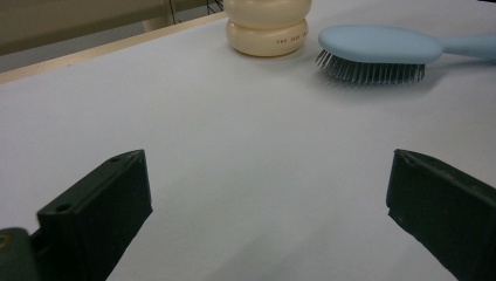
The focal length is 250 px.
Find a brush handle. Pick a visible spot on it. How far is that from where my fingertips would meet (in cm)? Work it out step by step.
Where the fingertips would meet: at (269, 157), depth ≈ 11.4 cm
Brush handle: at (474, 46), depth ≈ 25.9 cm
Ahead = object depth − fingertip depth = 25.9 − 11.4 = 14.5 cm
Right of the fingertips ≈ 22.2 cm
Down from the fingertips ≈ -10.4 cm
Total distance = √(ahead² + right² + down²) = √(14.5² + 22.2² + (-10.4)²) = 28.5 cm
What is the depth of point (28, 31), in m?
1.258
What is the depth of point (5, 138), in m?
0.210
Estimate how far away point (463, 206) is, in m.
0.062
